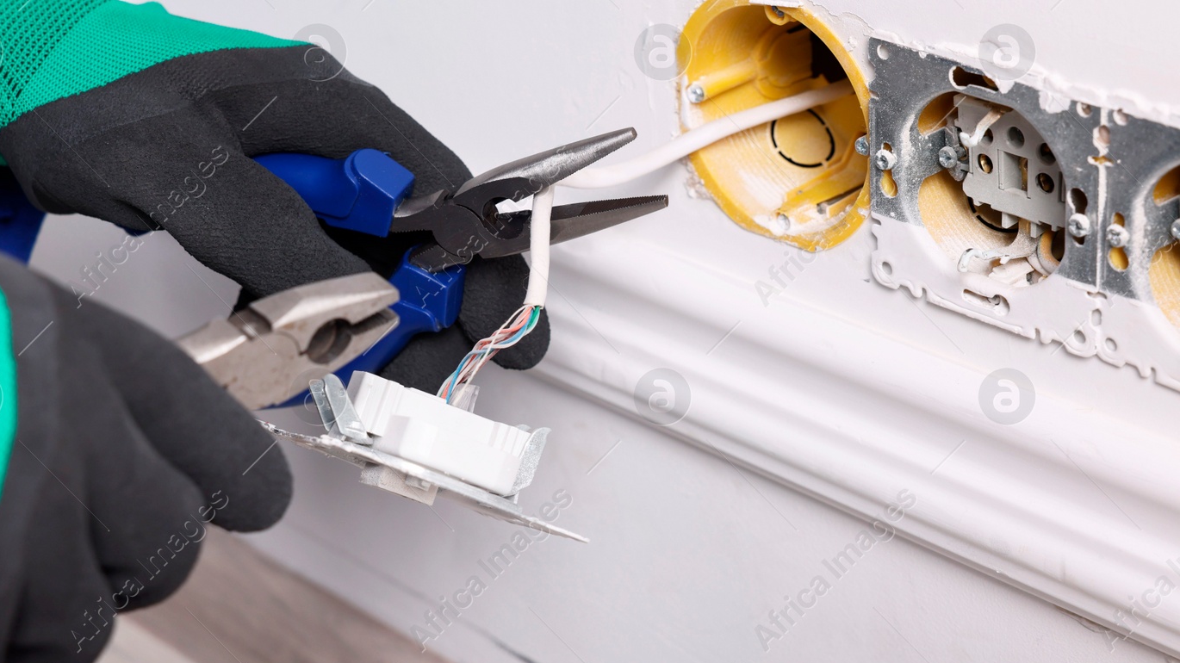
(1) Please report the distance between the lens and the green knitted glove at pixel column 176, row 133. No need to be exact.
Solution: 16 in
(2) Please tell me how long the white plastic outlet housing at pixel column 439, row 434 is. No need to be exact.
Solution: 2 in
